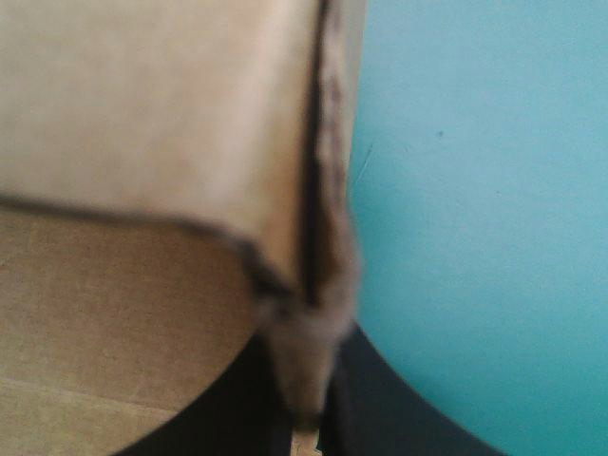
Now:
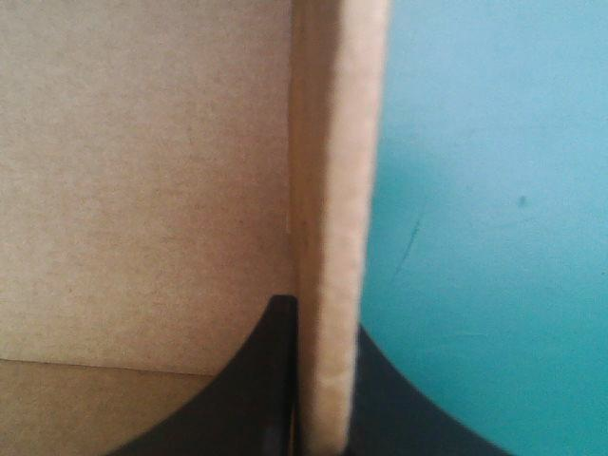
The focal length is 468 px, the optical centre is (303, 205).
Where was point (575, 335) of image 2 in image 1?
[480, 237]
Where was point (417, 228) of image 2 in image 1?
[371, 150]
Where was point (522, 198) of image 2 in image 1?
[441, 132]
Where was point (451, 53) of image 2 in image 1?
[395, 34]
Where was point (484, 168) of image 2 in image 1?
[415, 110]
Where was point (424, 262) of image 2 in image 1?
[375, 175]
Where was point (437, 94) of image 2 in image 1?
[386, 59]
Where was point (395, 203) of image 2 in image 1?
[357, 131]
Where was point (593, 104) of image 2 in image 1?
[484, 71]
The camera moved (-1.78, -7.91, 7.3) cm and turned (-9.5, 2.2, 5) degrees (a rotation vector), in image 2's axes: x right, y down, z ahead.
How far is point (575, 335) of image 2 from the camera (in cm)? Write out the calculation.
In image 1: (480, 237)
Lens distortion: small
Corrected for the turn = (480, 237) rotated by (9.5, -2.2, -5) degrees = (459, 145)
Parallax in y = 145 − 335 = -190 px
Pixels from centre = 145 − 205 = -60 px
Depth = (focal length × move down − pixels from centre × move ahead) ÷ parallax = (468 × (-7.91) − (-60) × 7.3) ÷ (-190) = (-3701.88 − (-438)) ÷ (-190) = -3263.88 ÷ (-190) = 17.2 cm
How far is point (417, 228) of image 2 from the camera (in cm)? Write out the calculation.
In image 1: (371, 150)
Lens distortion: small
Corrected for the turn = (371, 150) rotated by (9.5, -2.2, -5) degrees = (346, 64)
Parallax in y = 64 − 228 = -164 px
Pixels from centre = 64 − 205 = -141 px
Depth = (focal length × move down − pixels from centre × move ahead) ÷ parallax = (468 × (-7.91) − (-141) × 7.3) ÷ (-164) = (-3701.88 − (-1029.3)) ÷ (-164) = -2672.58 ÷ (-164) = 16.3 cm
